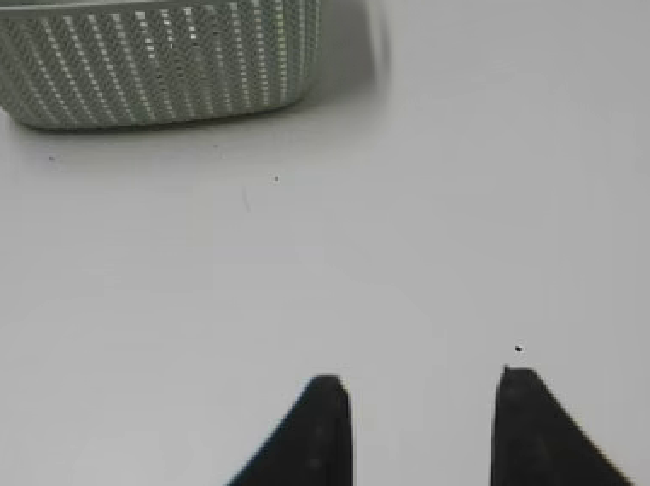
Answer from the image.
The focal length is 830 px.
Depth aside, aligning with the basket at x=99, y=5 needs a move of 14.5 cm to the left and 2.0 cm up.
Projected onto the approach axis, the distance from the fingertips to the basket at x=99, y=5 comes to 31.0 cm.
